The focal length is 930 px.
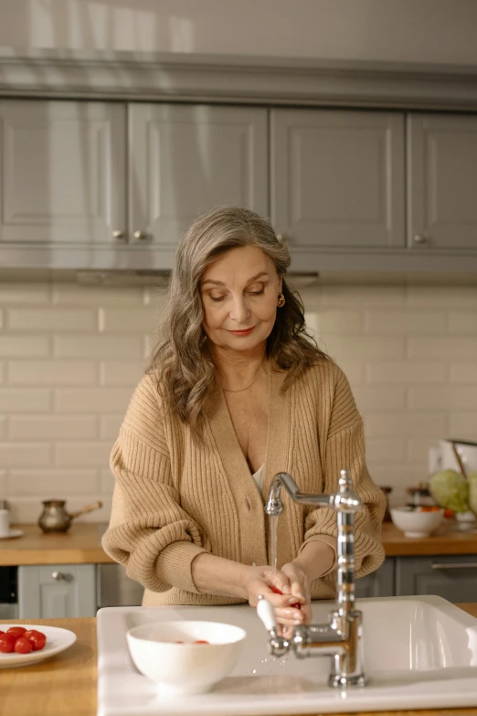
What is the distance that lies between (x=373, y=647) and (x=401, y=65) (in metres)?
2.03

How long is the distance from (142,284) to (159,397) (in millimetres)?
1519

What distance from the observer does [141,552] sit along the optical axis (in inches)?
71.0

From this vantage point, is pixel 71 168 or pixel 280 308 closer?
pixel 280 308

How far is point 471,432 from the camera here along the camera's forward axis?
3590mm

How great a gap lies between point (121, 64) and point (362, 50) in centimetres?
107

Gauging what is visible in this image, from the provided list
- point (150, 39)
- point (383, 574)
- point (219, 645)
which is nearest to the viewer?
point (219, 645)

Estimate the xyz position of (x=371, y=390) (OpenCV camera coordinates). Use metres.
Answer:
(0.50, 0.12, 3.53)

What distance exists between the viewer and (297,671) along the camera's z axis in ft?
5.02

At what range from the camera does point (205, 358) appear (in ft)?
6.57

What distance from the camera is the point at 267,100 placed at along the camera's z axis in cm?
307

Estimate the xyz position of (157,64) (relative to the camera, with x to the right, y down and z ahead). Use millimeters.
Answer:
(-258, -936, 2965)

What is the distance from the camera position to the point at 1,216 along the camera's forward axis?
3006 millimetres

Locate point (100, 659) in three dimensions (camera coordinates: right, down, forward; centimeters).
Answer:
(-21, 45, 139)

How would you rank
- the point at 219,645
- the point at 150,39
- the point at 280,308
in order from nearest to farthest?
the point at 219,645, the point at 280,308, the point at 150,39

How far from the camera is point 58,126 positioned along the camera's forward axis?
9.97ft

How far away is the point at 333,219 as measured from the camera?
3.12 m

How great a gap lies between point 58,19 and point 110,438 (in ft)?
5.08

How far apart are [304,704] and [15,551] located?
1.77 m

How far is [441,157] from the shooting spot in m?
3.20

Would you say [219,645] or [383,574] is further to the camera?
[383,574]

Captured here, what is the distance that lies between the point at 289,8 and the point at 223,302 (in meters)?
2.06
